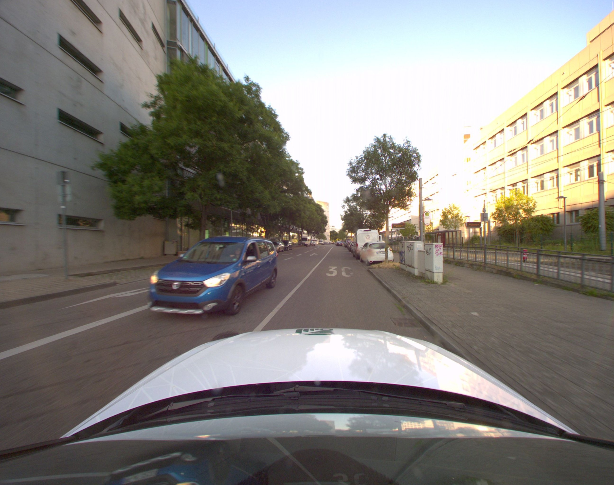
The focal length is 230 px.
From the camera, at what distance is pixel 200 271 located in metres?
4.58

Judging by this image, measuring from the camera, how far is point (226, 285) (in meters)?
4.55

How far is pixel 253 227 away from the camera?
111 ft

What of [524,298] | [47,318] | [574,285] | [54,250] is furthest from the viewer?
[54,250]

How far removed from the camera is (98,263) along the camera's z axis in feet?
36.9

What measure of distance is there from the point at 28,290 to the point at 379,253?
572 inches

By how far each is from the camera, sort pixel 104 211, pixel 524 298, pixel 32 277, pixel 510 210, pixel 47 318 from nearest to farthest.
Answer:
1. pixel 47 318
2. pixel 524 298
3. pixel 32 277
4. pixel 104 211
5. pixel 510 210

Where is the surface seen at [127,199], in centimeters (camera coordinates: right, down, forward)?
(-757, -168, 948)

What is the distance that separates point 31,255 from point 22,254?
0.96 feet

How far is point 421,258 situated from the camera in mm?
9042

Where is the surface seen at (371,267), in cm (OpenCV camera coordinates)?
(347, 149, 1316)

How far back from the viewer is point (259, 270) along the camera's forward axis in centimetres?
622

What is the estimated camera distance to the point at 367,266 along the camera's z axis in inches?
586

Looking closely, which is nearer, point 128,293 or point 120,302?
point 120,302

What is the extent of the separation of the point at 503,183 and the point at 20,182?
51.1 m

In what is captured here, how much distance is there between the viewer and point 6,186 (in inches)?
308

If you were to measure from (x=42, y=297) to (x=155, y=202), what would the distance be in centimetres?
495

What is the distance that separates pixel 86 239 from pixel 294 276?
973 centimetres

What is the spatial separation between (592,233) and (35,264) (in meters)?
39.3

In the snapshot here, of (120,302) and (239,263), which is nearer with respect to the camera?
(239,263)

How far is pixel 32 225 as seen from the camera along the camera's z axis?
8531mm

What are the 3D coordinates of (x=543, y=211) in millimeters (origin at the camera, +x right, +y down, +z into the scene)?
(30263, -3844, 30012)

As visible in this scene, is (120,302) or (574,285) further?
(574,285)
